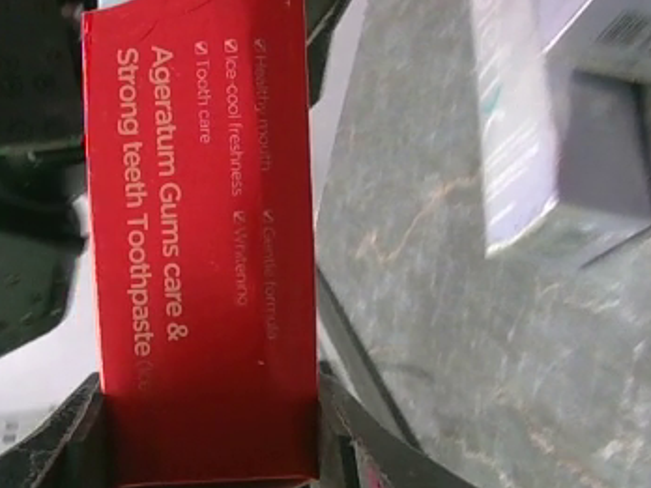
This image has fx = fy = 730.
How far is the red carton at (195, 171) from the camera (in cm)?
12.4
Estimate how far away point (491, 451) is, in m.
0.321
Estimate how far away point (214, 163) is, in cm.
12.4
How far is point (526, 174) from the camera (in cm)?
25.4
